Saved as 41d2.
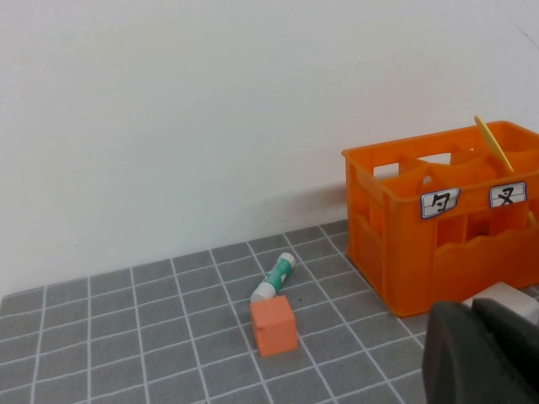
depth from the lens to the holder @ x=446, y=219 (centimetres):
47.1
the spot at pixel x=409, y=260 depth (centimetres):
47.3
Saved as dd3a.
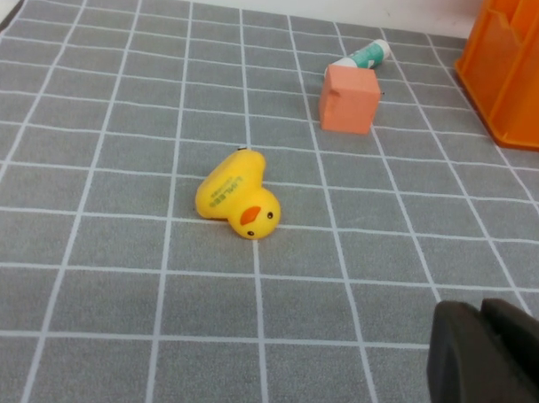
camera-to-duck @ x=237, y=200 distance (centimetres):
29.6
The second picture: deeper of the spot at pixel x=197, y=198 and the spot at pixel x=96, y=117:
spot at pixel x=96, y=117
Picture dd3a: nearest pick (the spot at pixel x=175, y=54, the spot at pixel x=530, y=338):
spot at pixel x=530, y=338
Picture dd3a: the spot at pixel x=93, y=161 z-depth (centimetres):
34.4
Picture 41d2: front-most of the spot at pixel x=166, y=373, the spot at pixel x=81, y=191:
spot at pixel x=166, y=373
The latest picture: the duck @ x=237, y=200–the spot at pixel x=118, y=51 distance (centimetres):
23.7
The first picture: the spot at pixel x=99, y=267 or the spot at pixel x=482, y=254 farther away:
spot at pixel x=99, y=267
